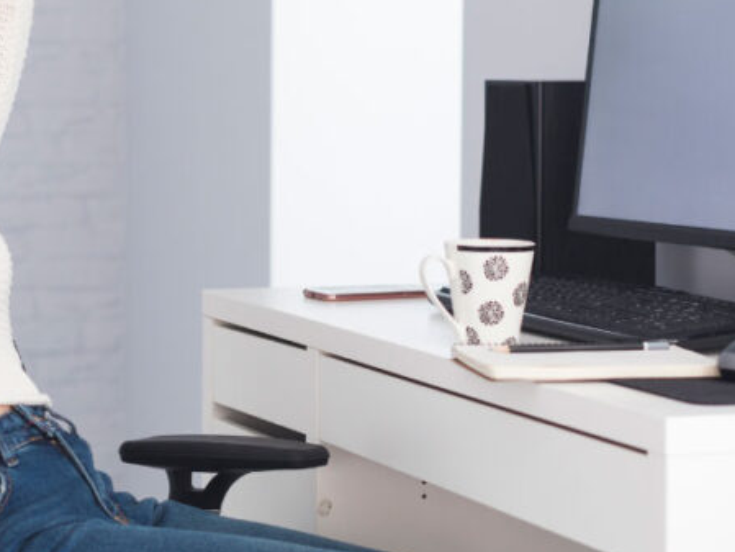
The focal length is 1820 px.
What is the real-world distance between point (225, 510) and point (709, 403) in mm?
1177

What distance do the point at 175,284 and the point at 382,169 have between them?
0.59 m

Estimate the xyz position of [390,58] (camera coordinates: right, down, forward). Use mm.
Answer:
(42, -400, 3342)

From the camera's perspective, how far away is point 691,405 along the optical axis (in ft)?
4.49

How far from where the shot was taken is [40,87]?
391 centimetres

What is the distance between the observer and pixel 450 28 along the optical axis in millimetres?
3348

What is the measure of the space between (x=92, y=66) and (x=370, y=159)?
2.98 feet

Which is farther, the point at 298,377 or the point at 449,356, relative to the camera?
the point at 298,377

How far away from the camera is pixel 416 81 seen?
11.0ft

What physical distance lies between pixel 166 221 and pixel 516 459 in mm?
2309

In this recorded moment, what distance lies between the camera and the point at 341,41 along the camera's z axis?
130 inches

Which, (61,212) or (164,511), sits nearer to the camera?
(164,511)

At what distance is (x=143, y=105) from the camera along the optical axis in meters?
3.89

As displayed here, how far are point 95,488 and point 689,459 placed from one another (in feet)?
2.00

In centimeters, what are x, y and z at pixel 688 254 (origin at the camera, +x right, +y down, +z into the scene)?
(39, -3, 223)

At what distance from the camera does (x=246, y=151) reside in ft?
11.0

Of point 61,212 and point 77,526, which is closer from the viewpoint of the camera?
point 77,526

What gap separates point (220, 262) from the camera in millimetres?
3480

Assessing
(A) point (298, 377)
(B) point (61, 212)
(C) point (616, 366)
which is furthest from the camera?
(B) point (61, 212)

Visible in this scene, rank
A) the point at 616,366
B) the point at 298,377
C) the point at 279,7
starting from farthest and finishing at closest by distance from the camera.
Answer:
1. the point at 279,7
2. the point at 298,377
3. the point at 616,366

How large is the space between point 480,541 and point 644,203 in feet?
1.40

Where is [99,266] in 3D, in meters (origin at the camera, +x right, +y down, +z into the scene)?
(-0.59, -0.02, 3.99)

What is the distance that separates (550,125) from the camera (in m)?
2.20
